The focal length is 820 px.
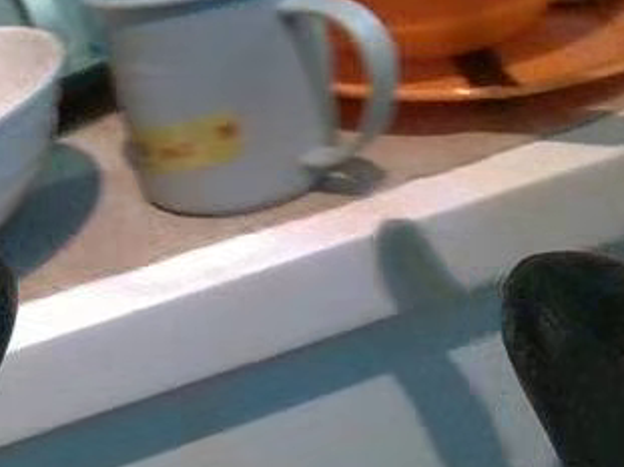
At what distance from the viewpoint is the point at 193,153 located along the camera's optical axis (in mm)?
270

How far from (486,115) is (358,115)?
4.7 centimetres

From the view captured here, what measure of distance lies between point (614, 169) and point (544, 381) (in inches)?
7.83

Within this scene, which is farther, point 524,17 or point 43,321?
point 524,17

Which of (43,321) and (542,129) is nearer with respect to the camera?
(43,321)

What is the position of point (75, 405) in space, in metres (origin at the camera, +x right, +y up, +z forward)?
(-0.072, -0.053, 0.245)

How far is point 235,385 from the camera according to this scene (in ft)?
0.928

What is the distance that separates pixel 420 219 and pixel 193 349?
82 millimetres

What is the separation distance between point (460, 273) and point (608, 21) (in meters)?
0.154

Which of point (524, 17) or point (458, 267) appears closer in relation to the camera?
point (458, 267)

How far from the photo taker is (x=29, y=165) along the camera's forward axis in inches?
9.60

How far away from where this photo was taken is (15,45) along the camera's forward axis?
29.9 cm

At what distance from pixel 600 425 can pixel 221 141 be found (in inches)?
7.61

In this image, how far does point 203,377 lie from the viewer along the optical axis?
0.845 ft

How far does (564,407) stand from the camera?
0.096 meters

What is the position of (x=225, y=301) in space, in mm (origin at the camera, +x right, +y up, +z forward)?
(-27, -21, 250)

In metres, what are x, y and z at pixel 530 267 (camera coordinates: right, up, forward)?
(0.026, -0.004, 0.105)

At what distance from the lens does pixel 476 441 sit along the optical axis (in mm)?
345

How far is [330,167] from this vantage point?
27.6 cm

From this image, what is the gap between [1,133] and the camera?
0.699 feet

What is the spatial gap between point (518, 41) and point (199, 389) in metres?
0.202
